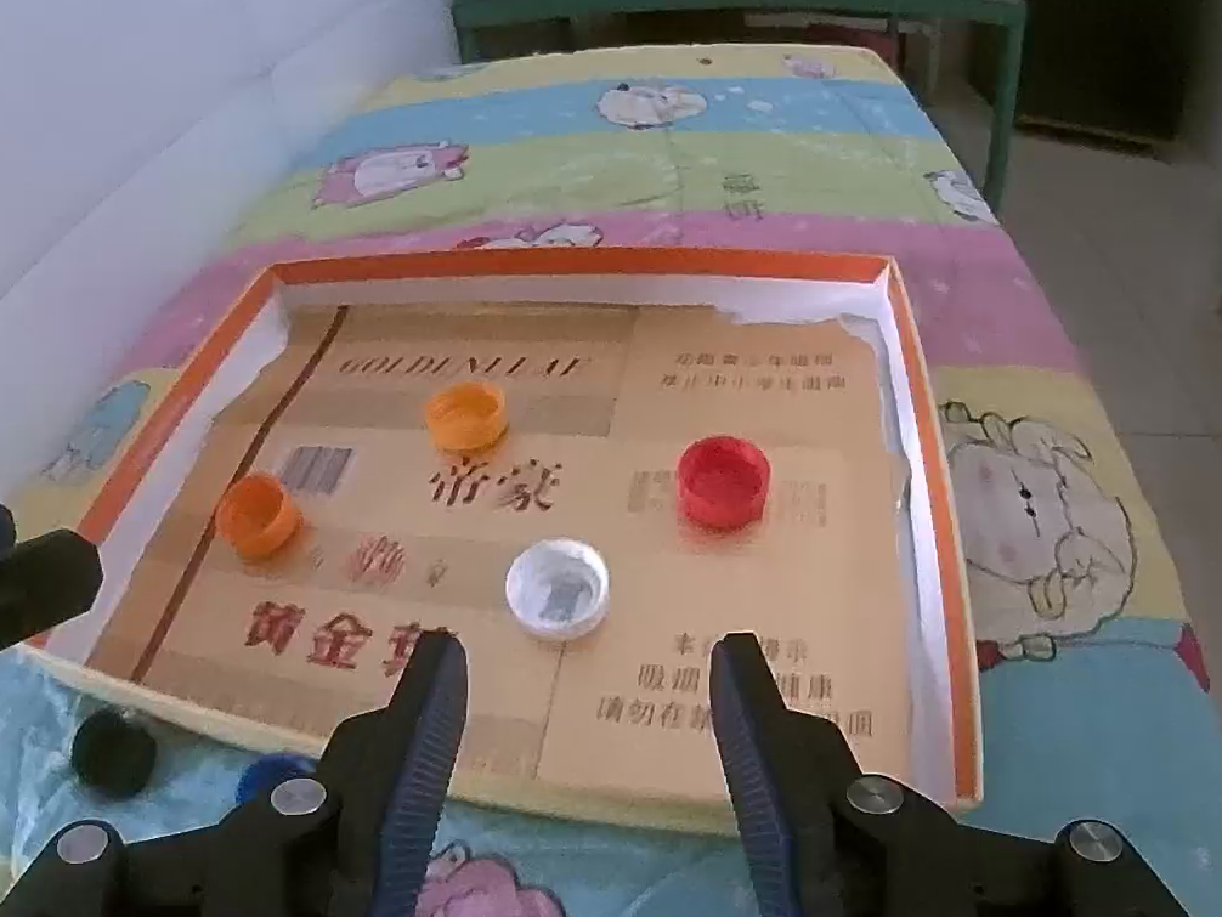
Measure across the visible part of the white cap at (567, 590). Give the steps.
True span ≈ 3.2 cm
Opposite edges: (504, 590), (609, 590)
Span in pixels = 609 - 504 = 105 px
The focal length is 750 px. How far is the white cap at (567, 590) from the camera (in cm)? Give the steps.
Depth = focal length * true span / span in pixels = 750 * 3.2 / 105 = 22.9 cm
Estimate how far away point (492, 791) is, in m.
0.173
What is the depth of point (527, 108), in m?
0.557
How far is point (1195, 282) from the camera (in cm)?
117.5
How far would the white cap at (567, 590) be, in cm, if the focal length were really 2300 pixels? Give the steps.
Depth = focal length * true span / span in pixels = 2300 * 3.2 / 105 = 70.1 cm
